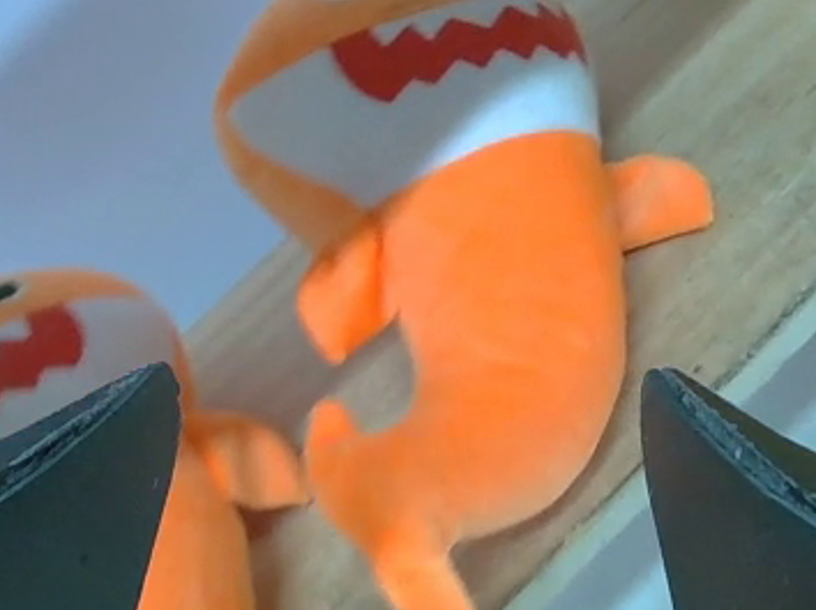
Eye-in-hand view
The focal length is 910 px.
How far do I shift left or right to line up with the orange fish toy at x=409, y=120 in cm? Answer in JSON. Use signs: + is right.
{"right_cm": -0.6}

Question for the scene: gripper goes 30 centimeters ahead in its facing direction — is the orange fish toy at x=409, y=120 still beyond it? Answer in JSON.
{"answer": false}

